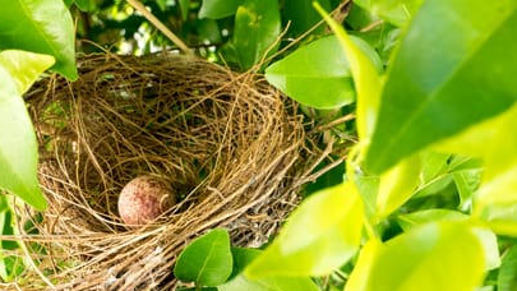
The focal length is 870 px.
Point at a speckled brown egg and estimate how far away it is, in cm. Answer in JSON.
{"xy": [144, 199], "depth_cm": 30.9}
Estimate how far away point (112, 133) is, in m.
0.326
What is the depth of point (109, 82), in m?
0.311
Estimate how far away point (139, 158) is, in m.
0.339
